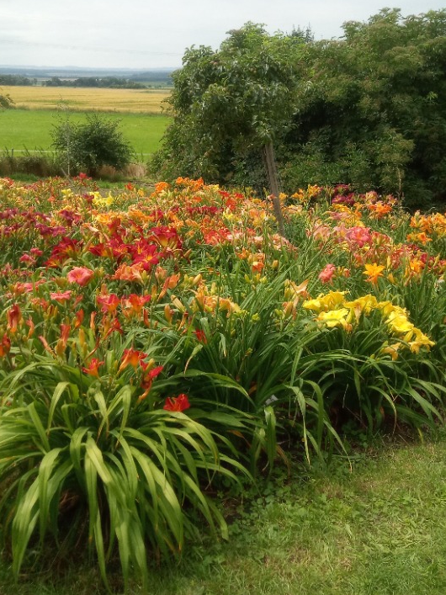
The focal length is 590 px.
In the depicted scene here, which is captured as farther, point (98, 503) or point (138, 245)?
point (138, 245)

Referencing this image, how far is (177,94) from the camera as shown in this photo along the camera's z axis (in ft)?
32.9

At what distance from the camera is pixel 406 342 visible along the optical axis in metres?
3.01

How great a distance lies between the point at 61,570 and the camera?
2283 mm

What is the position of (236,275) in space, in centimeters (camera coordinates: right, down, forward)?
(8, -14, 368)

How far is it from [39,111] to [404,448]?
42566mm

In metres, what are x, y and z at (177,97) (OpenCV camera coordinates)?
(-0.81, -3.55, 10.26)

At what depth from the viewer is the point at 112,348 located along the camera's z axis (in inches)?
104

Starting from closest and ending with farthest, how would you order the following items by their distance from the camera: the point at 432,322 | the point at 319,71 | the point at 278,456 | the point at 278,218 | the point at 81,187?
the point at 278,456 → the point at 432,322 → the point at 278,218 → the point at 81,187 → the point at 319,71

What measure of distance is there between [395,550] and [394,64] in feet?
30.7

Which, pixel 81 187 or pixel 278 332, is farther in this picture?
pixel 81 187

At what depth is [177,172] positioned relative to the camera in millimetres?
11898

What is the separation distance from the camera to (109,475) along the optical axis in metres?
2.10

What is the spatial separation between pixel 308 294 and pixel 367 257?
90 cm

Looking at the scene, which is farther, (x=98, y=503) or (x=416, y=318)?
(x=416, y=318)

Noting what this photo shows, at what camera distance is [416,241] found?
15.6 feet

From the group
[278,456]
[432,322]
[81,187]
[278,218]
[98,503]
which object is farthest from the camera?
[81,187]

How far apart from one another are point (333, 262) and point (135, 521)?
2.58 m

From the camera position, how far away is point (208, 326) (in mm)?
2785

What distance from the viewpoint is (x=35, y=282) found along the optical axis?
131 inches

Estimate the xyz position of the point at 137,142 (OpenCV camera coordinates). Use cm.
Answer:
(-400, -725, 2717)

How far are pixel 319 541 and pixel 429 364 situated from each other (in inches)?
50.6

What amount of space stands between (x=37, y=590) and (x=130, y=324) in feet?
3.82
